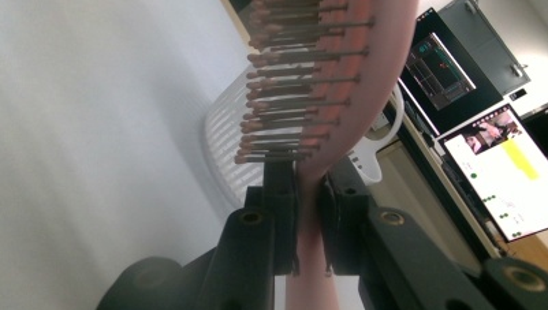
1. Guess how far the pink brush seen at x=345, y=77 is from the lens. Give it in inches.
2.6
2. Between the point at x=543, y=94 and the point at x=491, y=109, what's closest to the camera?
point at x=491, y=109
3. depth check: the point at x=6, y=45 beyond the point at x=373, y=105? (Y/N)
Y
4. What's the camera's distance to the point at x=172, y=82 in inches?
10.1
